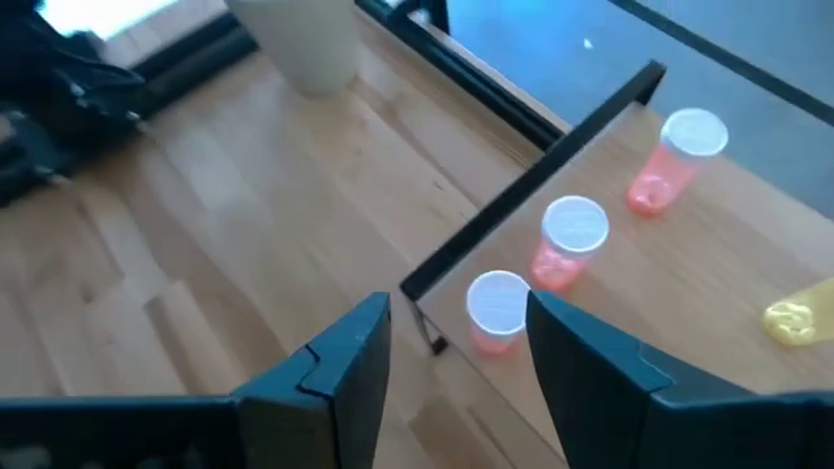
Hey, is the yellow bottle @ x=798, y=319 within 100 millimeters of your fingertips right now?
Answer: No
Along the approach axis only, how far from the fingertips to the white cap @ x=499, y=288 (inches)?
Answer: Approximately 2.1 inches
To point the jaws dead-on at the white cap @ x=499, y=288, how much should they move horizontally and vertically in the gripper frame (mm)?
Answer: 19 millimeters to the right and 23 millimeters down
